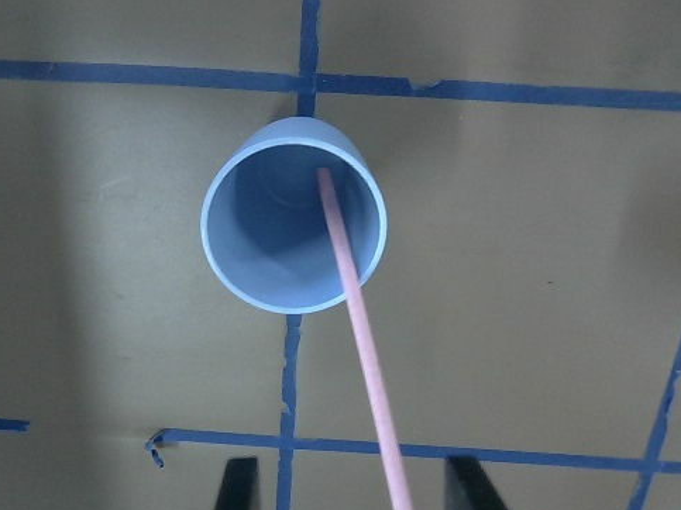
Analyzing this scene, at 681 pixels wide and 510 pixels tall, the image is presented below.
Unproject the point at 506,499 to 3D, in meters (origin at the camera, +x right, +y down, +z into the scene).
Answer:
(0.115, 0.170, 0.462)

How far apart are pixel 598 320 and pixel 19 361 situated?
0.37 m

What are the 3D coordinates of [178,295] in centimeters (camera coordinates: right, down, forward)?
(-10.1, 2.5, 40.2)

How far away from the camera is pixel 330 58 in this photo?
1.147ft

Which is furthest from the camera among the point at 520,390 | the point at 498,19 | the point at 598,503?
the point at 598,503

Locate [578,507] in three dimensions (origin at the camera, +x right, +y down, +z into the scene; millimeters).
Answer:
(166, 176, 465)

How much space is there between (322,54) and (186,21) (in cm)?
7.3

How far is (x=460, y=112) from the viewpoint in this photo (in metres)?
0.36

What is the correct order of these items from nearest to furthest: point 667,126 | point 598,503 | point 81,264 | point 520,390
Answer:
point 667,126 → point 81,264 → point 520,390 → point 598,503

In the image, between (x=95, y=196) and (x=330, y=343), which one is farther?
(x=330, y=343)

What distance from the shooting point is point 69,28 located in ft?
1.12

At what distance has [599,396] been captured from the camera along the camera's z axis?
1.412 feet

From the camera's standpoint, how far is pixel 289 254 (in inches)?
13.21

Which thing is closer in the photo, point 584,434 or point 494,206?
point 494,206

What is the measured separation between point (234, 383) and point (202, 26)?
0.728 ft

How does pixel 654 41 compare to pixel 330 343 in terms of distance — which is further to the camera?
pixel 330 343

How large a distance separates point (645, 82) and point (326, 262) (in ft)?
0.64

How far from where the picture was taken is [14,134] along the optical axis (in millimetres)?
363

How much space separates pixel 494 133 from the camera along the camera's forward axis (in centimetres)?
36.5

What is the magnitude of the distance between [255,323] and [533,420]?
0.19m

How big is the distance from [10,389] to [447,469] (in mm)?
367

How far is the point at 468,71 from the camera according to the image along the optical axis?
0.35 meters

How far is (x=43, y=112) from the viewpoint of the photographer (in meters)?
0.36
